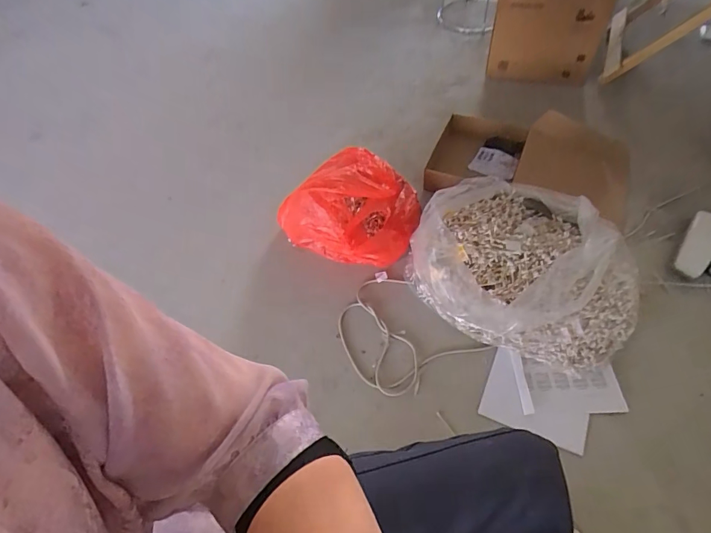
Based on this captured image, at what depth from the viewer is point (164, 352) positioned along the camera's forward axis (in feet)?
0.76

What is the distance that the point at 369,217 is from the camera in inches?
47.88

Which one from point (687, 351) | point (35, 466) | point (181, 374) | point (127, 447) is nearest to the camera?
point (35, 466)

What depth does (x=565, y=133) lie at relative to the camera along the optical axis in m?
1.47

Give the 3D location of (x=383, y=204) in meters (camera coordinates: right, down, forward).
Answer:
(0.078, -0.172, 1.188)

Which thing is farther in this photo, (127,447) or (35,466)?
(127,447)

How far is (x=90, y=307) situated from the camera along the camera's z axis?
198mm

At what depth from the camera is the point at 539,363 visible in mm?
1027

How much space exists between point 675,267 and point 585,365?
16.64 inches

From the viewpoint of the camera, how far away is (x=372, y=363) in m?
1.07

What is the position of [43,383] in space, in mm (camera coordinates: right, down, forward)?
(-133, 50, 182)

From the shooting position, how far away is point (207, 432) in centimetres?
24.5

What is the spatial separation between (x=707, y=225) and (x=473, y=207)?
2.045ft

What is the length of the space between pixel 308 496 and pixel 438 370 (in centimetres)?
84.1

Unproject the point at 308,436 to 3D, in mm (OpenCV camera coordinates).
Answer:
(-30, 108, 273)

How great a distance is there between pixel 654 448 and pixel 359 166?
975 mm

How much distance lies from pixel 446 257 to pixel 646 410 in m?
0.54

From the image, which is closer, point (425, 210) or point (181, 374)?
point (181, 374)

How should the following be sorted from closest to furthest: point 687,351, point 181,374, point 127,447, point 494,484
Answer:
point 127,447 < point 181,374 < point 494,484 < point 687,351

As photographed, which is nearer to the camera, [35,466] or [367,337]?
[35,466]

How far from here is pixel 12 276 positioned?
0.17m

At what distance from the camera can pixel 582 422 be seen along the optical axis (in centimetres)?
92.3

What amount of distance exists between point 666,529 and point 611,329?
373 millimetres
